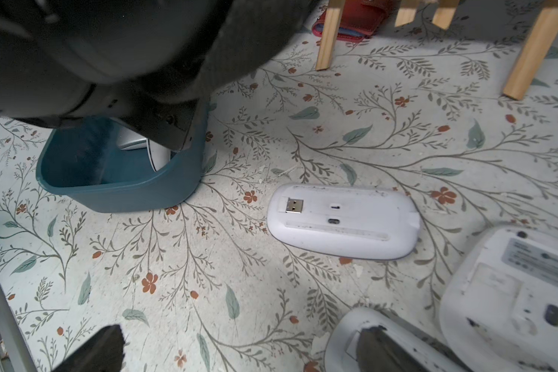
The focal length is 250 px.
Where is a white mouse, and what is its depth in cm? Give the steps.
Pixel: (344, 221)
Edge pixels: (341, 256), (346, 186)
Size in the image = sqrt((346 - 341)**2 + (256 - 186)**2) = 70 px
Physical size ~ 5.2 cm
Depth = focal length * physical size / size in the image = 250 * 5.2 / 70 = 18.6 cm
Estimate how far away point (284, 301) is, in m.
0.198
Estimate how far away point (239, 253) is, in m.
0.227
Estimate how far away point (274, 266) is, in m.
0.213
